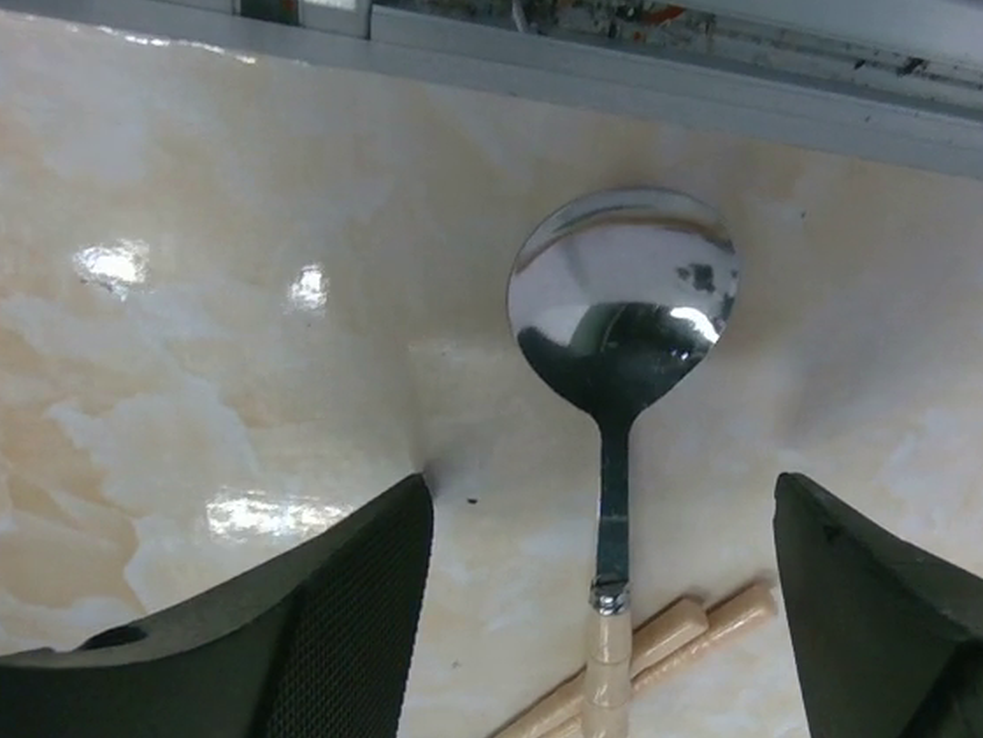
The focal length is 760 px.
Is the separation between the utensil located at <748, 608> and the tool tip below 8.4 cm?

Yes.

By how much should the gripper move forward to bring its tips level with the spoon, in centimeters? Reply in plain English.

0.8 cm or so.

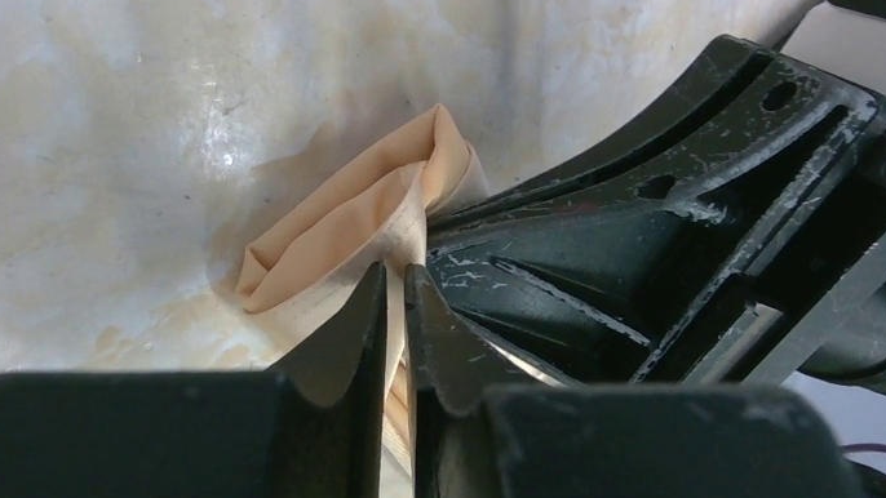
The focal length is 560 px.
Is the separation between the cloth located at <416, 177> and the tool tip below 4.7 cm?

Yes.

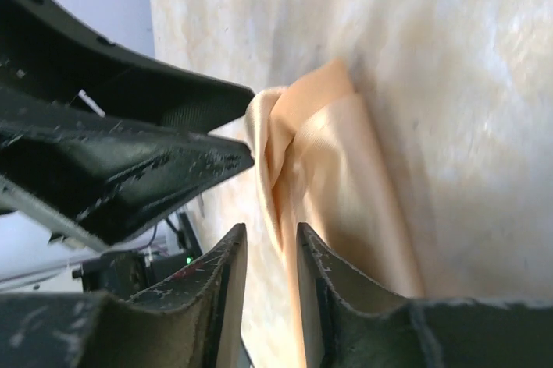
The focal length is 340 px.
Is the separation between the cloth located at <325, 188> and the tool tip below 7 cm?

Yes.

